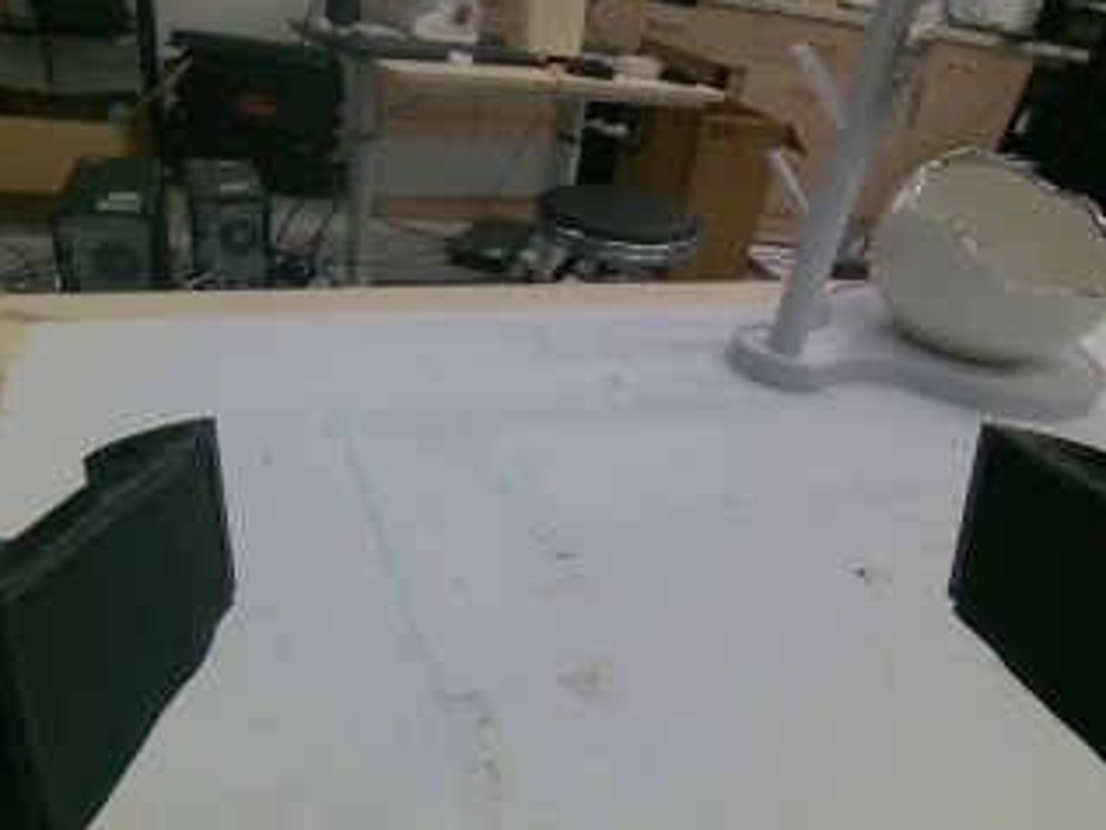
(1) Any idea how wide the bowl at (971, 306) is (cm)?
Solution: 13.0 centimetres
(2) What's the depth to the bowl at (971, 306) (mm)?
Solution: 417 millimetres
